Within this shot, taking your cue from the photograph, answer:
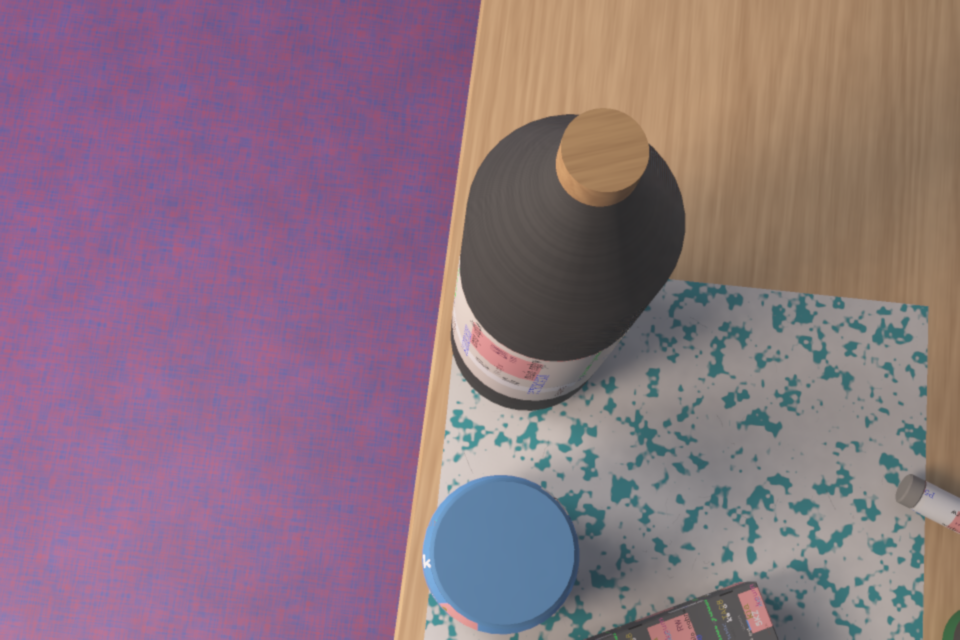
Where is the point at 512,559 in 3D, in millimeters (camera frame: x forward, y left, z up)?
(598, -15, -114)

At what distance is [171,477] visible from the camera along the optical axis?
131.2cm

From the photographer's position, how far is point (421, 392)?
1344 millimetres

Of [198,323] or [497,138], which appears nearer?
[497,138]

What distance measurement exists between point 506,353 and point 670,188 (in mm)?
127

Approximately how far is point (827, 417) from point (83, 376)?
2.838ft

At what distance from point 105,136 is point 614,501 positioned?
88.9 cm

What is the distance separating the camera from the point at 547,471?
712 mm

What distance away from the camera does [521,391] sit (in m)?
0.66

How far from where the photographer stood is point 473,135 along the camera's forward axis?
75.3 centimetres

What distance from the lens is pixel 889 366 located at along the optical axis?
28.93 inches

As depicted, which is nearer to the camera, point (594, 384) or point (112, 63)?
point (594, 384)

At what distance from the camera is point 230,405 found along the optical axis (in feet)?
4.37

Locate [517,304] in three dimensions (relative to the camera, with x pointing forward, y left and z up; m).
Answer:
(0.491, -0.015, 0.006)

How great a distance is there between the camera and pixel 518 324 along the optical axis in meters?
0.52

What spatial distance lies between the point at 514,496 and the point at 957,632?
0.27 m

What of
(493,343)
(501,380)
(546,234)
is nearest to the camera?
(546,234)
